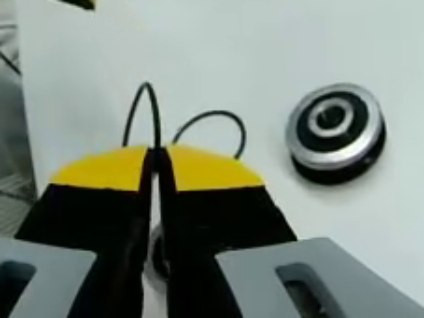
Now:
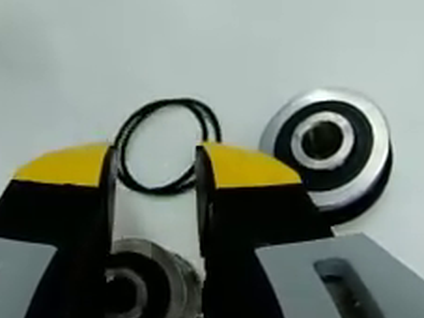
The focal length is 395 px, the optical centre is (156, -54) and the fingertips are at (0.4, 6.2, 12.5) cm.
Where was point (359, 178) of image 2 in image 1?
[355, 144]
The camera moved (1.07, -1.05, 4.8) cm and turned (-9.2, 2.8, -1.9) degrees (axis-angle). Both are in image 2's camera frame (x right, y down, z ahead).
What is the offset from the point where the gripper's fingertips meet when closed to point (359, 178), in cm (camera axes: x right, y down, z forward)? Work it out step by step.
Match in image 1: (355, 144)
Lens distortion: large, but it has little effect on this depth
Without the rotation = (355, 144) rotated by (9.2, -2.8, 1.9) degrees = (315, 72)
Disparity in y = 72 − 178 = -106 px
Pixels from centre = 72 − (-54) = 126 px
Depth = (focal length × move down − pixels from centre × move ahead) ÷ disparity = (395 × (-1.05) − 126 × 4.8) ÷ (-106) = (-414.75 − 604.8) ÷ (-106) = -1019.55 ÷ (-106) = 9.6 cm
Right of the camera ≈ 6.4 cm
Down from the camera ≈ 7.3 cm
Offset = (right, down, depth) − fingertips = (6.4, 7.3, 9.6) − (0.4, 6.2, 12.5) = (6.0, 1.1, -2.9) cm
Would the fingertips close on that exact spot? no
